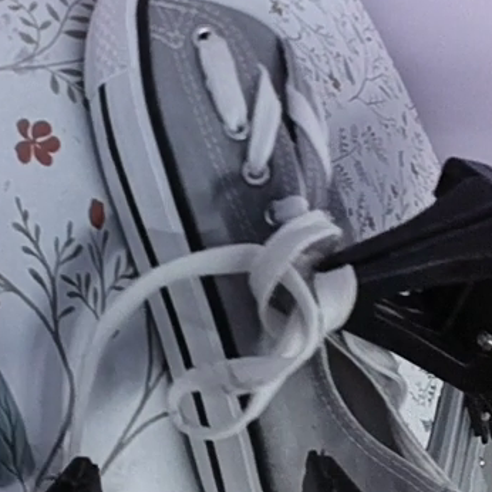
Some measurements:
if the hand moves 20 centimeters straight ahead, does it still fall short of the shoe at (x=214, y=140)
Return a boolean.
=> False
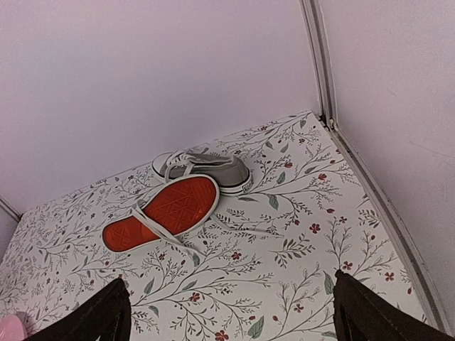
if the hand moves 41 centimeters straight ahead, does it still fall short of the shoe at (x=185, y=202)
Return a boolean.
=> False
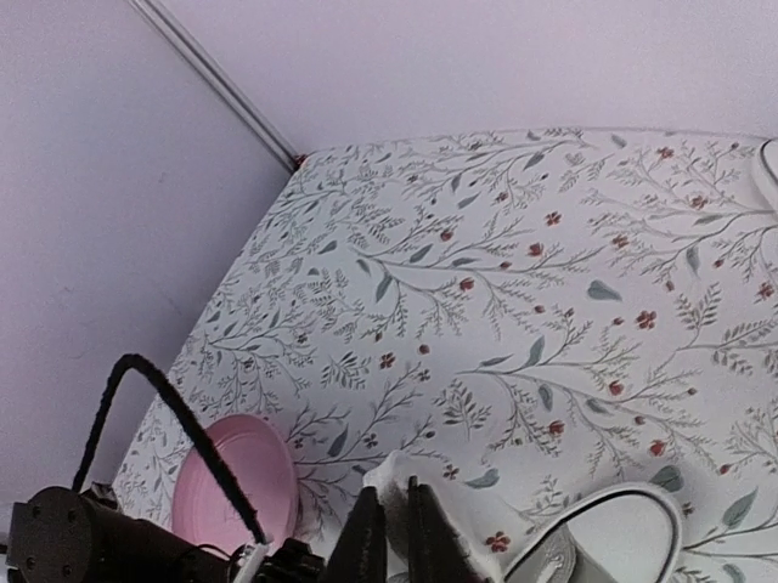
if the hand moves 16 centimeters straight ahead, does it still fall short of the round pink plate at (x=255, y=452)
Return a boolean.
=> True
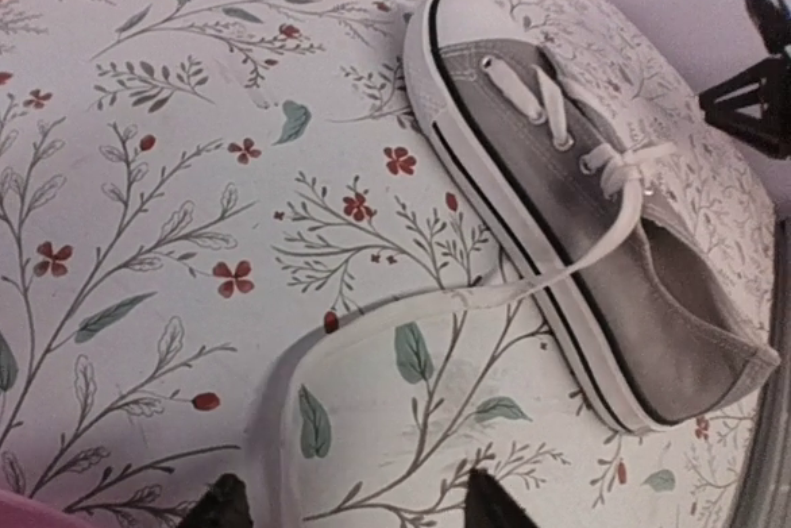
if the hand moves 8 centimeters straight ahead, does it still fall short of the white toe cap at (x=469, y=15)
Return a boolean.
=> True
